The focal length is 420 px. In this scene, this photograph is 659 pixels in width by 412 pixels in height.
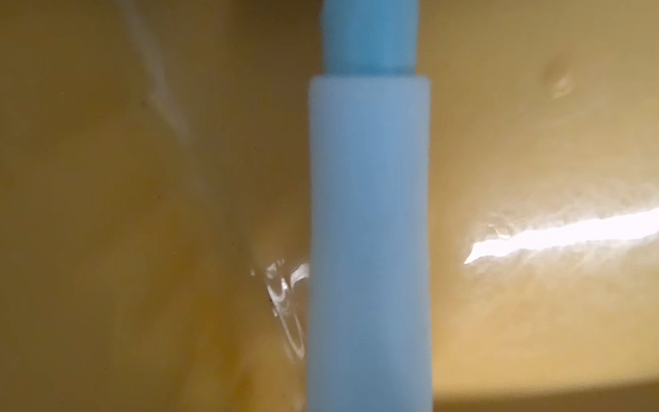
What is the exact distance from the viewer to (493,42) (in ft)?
0.22

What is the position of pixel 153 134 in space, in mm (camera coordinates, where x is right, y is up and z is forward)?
(-32, 12, 82)

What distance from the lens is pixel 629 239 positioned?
8.1cm

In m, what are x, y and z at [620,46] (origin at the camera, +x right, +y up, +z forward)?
(0.047, 0.024, 0.064)

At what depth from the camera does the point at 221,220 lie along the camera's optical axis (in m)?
0.09

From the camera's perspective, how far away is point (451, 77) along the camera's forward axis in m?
0.07

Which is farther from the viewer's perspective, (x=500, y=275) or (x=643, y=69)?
(x=500, y=275)

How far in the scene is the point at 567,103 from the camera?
0.07 m

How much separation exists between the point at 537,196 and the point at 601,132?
1.6 cm

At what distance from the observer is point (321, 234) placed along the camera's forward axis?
0.210 ft

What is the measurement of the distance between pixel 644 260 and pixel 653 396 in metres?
0.04

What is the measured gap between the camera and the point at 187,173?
88mm

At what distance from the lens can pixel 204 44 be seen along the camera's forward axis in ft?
0.25

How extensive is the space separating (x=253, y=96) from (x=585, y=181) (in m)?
0.07

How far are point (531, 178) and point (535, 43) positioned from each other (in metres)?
0.02

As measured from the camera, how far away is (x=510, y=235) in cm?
8.5

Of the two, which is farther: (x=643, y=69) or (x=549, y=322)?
(x=549, y=322)

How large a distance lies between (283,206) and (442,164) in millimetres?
35

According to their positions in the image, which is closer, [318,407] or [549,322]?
[318,407]

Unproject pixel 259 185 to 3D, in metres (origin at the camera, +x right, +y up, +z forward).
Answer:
(-0.014, 0.004, 0.091)
